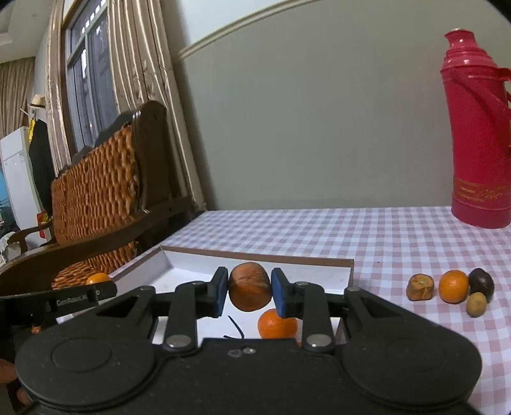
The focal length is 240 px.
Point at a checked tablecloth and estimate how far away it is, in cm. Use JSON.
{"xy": [383, 236], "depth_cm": 36.0}
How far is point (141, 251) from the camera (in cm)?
64.6
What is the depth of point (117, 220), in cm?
69.7
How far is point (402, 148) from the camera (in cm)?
43.0
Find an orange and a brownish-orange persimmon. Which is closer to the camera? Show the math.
Orange: at (277, 323), depth: about 20.3 cm
Brownish-orange persimmon: at (250, 285), depth: about 12.5 cm
Depths: 12.5 < 20.3
Answer: brownish-orange persimmon
